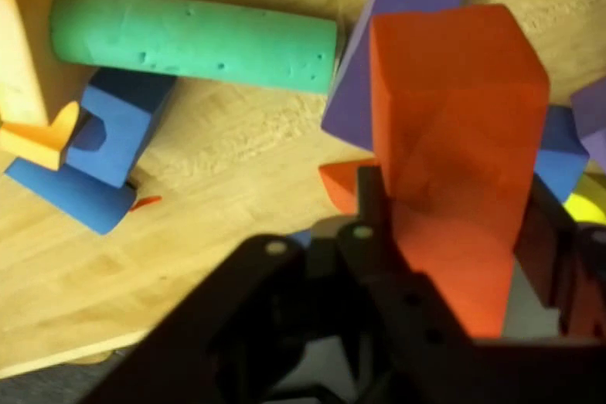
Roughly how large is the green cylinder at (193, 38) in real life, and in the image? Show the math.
Real span ≈ 12.8 cm
Opposite edges: (50, 20), (334, 57)
Apparent span = √((334 - 50)² + (57 - 20)²) = 286 px
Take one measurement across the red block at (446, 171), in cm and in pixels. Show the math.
Real span ≈ 3.7 cm
Opposite edges: (382, 173), (533, 169)
Apparent span = √((533 - 382)² + (173 - 169)²) = 151 px
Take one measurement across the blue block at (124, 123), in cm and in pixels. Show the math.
Real span ≈ 4.0 cm
Opposite edges: (81, 105), (151, 135)
Apparent span = √((151 - 81)² + (135 - 105)²) = 76 px
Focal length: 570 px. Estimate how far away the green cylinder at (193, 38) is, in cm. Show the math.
Depth = focal length × real span / apparent span = 570 × 12.8 / 286 = 25.5 cm
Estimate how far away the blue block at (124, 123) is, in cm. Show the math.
Depth = focal length × real span / apparent span = 570 × 4.0 / 76 = 30.0 cm
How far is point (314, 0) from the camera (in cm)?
28.4
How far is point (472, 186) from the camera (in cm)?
14.1
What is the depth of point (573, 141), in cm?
27.1
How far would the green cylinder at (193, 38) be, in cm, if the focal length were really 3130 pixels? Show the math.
Depth = focal length × real span / apparent span = 3130 × 12.8 / 286 = 140.1 cm
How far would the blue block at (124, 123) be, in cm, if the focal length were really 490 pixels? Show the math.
Depth = focal length × real span / apparent span = 490 × 4.0 / 76 = 25.8 cm
